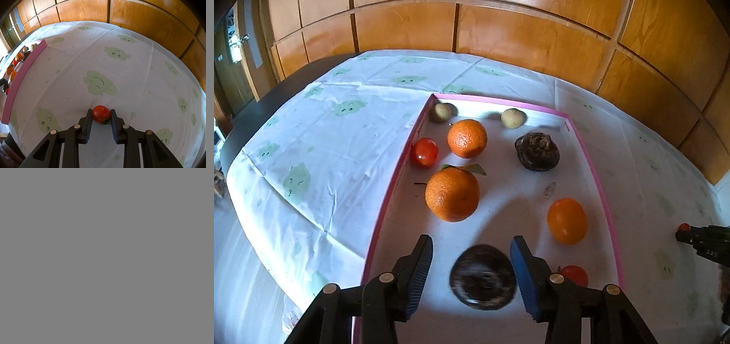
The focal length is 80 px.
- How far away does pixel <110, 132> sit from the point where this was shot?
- The depth is 0.111 m.
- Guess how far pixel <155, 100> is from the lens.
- It's roughly 0.133 m from the lens.
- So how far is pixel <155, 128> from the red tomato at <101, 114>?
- It comes to 0.112 m.
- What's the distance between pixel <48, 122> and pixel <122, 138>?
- That's roughly 0.126 m.
